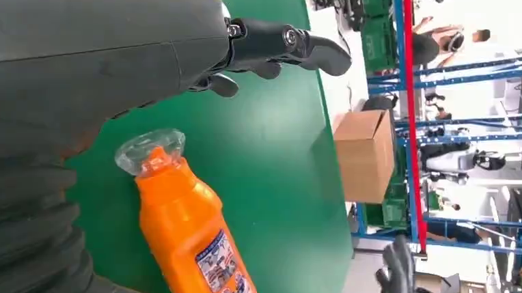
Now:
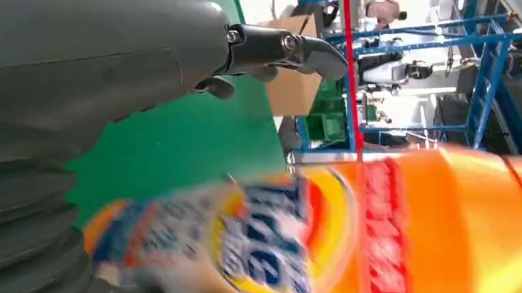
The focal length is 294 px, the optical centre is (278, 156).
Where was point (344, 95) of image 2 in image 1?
[405, 181]
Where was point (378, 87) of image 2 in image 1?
[442, 175]
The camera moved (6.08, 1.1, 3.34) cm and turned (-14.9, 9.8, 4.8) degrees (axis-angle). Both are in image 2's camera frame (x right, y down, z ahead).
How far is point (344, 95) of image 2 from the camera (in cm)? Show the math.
Match in image 1: (405, 181)
Lens distortion: small
Corrected for the turn = (405, 181) rotated by (14.9, -9.8, -4.8) degrees = (349, 96)
Disparity in x = 349 - 344 = 5 px, too small to triangulate
Estimated depth ~ 243.9 cm
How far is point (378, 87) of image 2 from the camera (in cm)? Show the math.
Match in image 1: (442, 175)
Lens distortion: small
Corrected for the turn = (442, 175) rotated by (14.9, -9.8, -4.8) degrees = (382, 88)
Disparity in x = 382 - 378 = 4 px, too small to triangulate
Estimated depth ~ 266.4 cm
